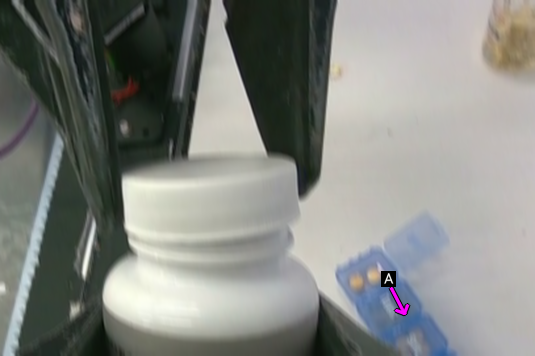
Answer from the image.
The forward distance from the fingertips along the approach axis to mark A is 10.1 cm.
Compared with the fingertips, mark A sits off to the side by 12.8 cm right.
